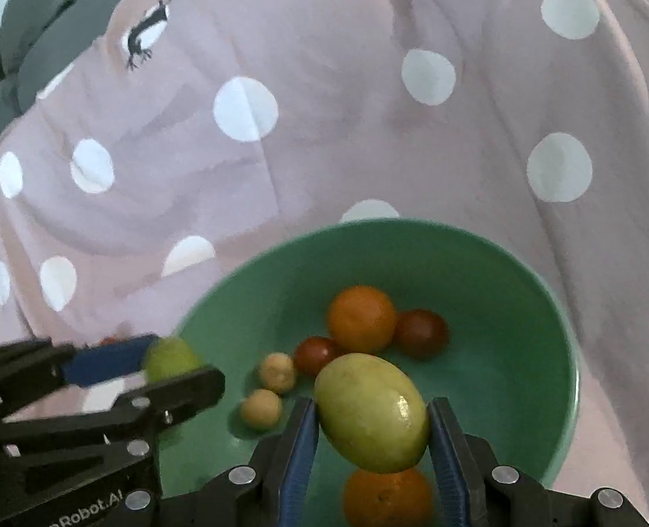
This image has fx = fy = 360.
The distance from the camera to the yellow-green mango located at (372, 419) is 10 cm.
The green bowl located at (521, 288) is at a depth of 15 cm.
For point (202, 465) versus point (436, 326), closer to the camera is point (202, 465).
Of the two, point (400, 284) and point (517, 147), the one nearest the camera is point (400, 284).
